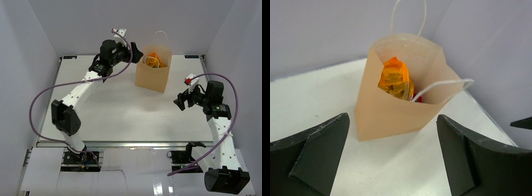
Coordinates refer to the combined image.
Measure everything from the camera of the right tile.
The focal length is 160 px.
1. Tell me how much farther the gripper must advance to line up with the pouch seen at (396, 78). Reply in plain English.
Ignoring sideways offset, the pouch seen at (396, 78) is ahead of the fingertips along the tool axis by 19.3 cm.
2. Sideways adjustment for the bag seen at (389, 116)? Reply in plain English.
To line the gripper up with the bag seen at (389, 116), it needs to move 1.6 cm to the left.
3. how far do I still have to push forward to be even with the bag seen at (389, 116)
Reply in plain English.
The axial distance from the jaws to the bag seen at (389, 116) is 12.4 cm.
